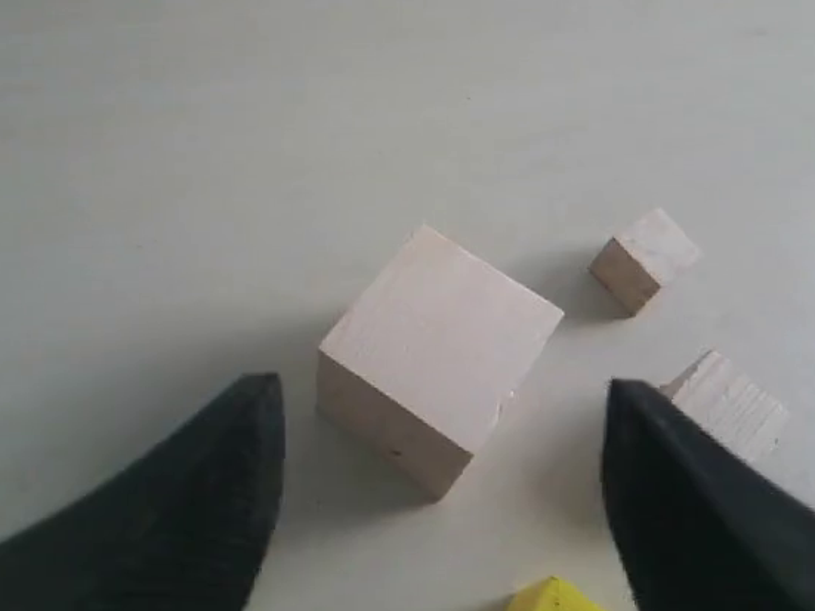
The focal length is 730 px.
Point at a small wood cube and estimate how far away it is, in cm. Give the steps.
Position in the image: (644, 258)
Edge pixels: (607, 289), (678, 228)
Apparent span = √((678 - 607)² + (289 - 228)²) = 94 px
Physical span ≈ 5.3 cm
Depth = focal length × physical span / apparent span = 730 × 5.3 / 94 = 41.2 cm
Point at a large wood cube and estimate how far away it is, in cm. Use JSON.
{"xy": [435, 358], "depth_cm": 30.6}
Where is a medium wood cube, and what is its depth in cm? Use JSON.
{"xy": [728, 401], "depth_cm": 34.3}
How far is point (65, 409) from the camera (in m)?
0.346
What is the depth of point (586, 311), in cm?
42.4
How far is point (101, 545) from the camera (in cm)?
6.9
